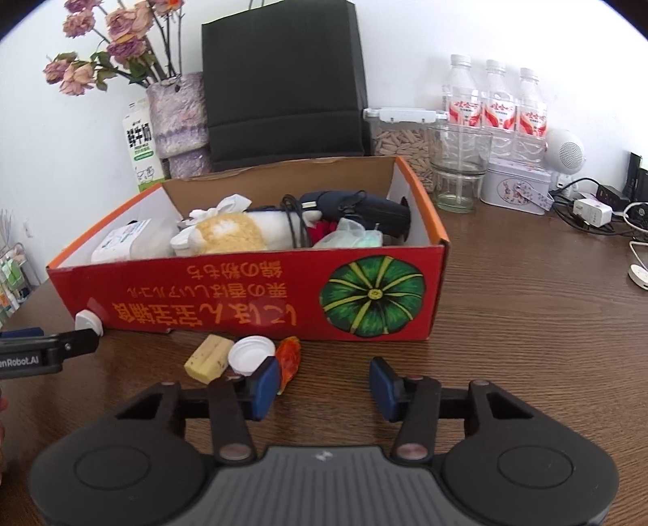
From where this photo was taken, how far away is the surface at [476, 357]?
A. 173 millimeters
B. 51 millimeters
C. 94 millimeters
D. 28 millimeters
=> A
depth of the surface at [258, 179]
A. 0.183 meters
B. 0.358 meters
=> B
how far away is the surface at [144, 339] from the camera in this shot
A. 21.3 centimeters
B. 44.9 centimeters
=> A
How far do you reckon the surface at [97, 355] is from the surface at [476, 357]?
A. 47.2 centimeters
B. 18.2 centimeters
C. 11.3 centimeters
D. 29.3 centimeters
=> D
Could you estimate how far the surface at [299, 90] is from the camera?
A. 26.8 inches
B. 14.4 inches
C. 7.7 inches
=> B
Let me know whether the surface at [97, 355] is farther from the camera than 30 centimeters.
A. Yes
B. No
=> B
